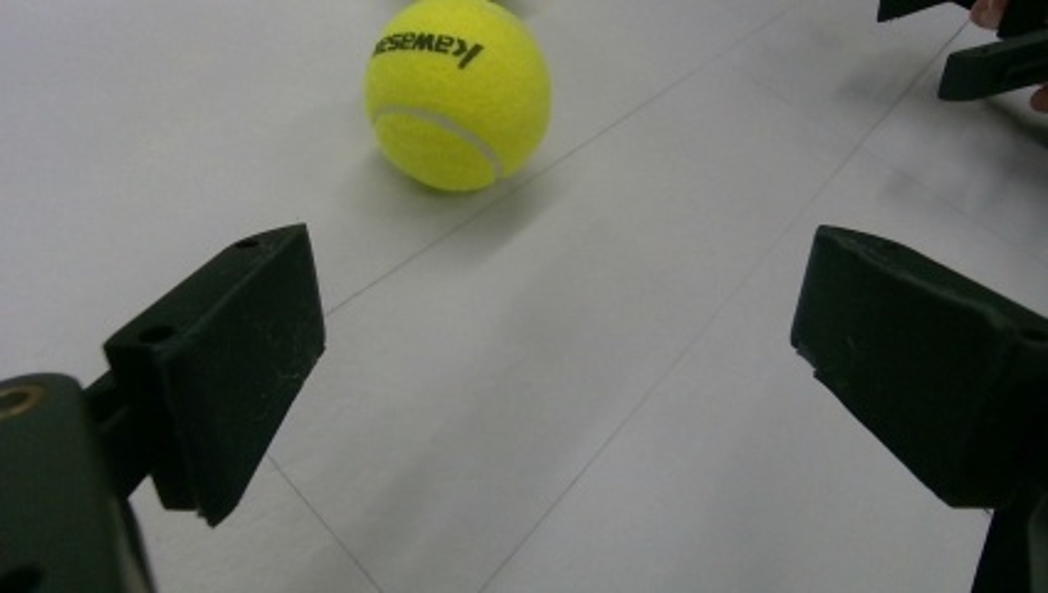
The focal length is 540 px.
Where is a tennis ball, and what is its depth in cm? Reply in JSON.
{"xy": [456, 82], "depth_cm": 16.4}
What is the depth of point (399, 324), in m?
0.176
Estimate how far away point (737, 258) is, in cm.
22.5
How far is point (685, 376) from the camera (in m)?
0.187
